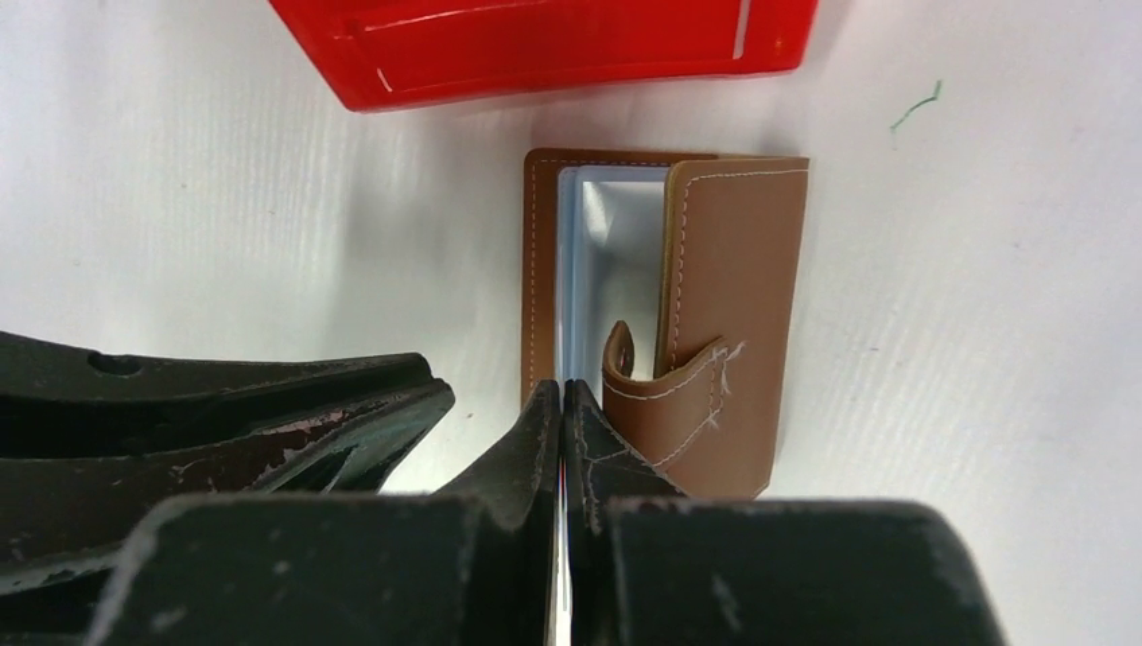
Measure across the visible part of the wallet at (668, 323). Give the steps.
Physical span ≈ 8.5 cm
Edges: (522, 317), (788, 328)
Span in the image = √((788 - 522)² + (328 - 317)²) = 266 px
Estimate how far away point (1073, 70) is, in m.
0.15
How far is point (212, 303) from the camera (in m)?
0.22
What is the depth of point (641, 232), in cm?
16.3
